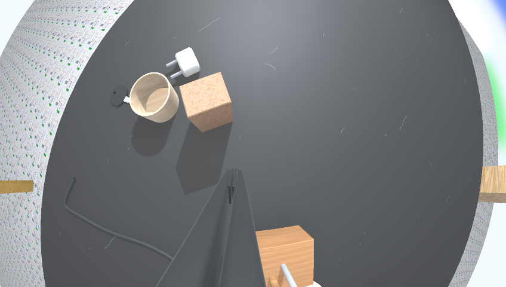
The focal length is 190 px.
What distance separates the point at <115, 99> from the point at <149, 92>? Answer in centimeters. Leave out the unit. 6
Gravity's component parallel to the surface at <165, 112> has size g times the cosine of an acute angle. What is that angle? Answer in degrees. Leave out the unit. 3
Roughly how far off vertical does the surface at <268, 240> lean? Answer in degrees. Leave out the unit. 0
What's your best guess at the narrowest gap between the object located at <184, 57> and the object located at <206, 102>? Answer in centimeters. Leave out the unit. 4
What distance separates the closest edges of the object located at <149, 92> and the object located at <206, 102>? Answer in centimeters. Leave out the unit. 2
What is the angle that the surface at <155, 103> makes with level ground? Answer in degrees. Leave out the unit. 0
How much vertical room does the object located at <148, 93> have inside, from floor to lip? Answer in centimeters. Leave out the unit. 4
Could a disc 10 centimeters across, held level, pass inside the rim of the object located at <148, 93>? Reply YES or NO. NO.
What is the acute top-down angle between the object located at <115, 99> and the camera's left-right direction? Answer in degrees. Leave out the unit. 26
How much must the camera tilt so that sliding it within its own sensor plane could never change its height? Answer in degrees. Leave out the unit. 8
